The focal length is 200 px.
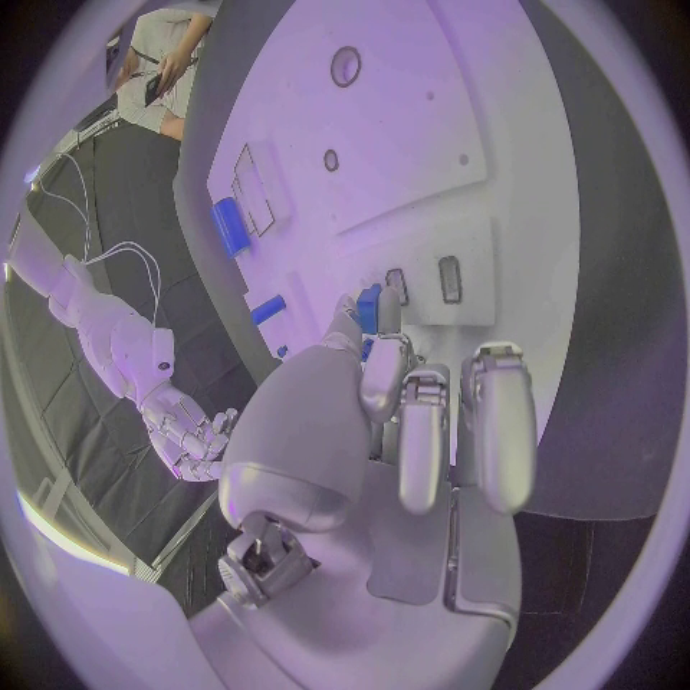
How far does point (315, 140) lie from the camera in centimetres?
10.9

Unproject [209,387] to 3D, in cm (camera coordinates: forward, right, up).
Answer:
(93.3, -78.7, -18.3)

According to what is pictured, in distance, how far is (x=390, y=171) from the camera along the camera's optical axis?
0.094 m

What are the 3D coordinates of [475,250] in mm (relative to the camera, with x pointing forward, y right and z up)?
(88, 69, 42)

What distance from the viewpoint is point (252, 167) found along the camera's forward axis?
0.447ft

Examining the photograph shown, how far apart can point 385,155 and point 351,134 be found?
0.087 ft

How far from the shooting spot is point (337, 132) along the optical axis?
98mm

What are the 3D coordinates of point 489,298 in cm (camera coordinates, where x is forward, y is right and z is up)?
(9.4, 8.1, 2.2)

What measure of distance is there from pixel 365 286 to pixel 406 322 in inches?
1.51

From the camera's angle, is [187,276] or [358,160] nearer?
[358,160]

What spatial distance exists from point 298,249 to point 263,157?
7.9 cm

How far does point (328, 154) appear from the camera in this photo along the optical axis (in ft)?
0.359

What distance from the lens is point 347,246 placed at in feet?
0.477

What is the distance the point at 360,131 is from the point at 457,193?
6.4cm

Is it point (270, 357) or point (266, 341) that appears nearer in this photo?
point (266, 341)

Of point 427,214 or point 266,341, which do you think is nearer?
point 427,214

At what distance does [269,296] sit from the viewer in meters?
0.245

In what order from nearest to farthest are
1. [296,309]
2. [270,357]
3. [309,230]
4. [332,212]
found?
1. [332,212]
2. [309,230]
3. [296,309]
4. [270,357]

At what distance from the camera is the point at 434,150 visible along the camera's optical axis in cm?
7.4

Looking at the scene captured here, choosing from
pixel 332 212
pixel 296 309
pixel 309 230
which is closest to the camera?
pixel 332 212

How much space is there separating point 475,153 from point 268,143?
0.547ft

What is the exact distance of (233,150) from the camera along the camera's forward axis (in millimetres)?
162

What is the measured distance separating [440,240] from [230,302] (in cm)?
46.6
